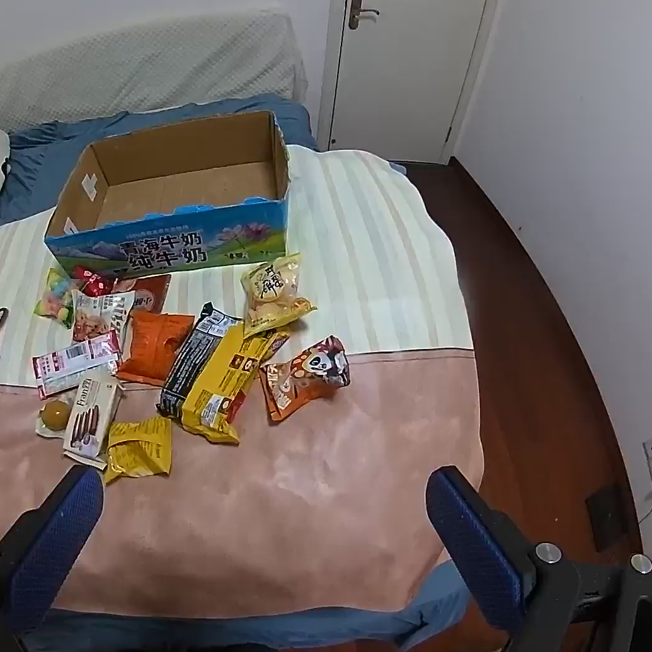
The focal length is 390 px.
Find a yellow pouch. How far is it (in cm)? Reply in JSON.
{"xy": [216, 396], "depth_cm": 40.3}
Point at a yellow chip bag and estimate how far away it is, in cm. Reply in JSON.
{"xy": [139, 450], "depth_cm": 39.0}
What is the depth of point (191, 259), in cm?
49.0
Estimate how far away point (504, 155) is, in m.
1.495
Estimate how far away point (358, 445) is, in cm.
40.5
